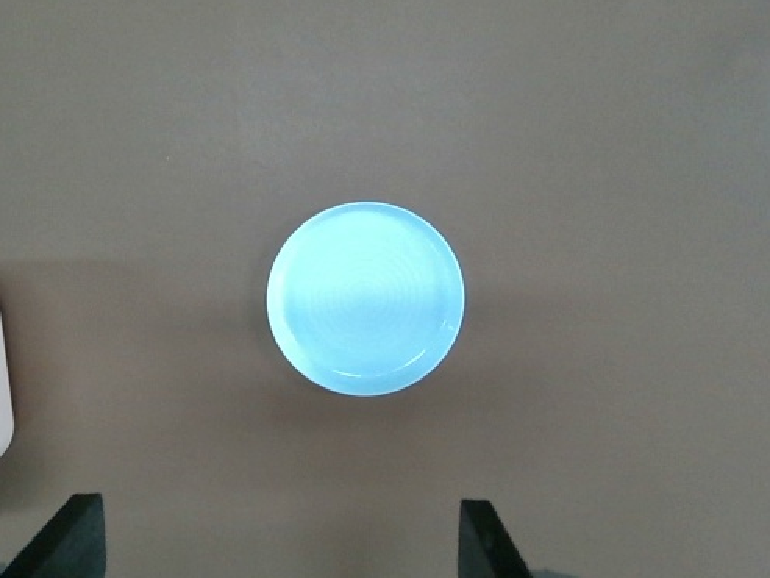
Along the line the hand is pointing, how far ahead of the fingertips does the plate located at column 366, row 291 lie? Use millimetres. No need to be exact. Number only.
421

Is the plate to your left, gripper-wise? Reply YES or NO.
NO

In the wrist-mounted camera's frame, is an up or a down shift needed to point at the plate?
up

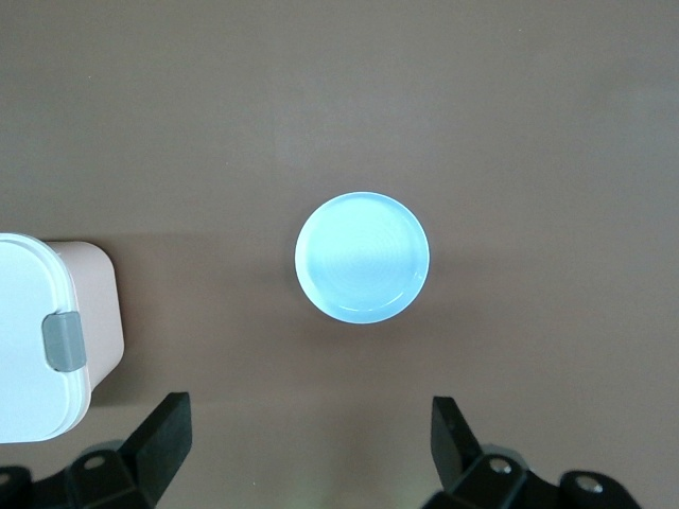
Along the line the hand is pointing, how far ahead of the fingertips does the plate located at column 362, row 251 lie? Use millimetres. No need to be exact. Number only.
421

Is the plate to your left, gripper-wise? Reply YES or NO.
NO

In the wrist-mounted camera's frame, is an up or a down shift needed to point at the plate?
up

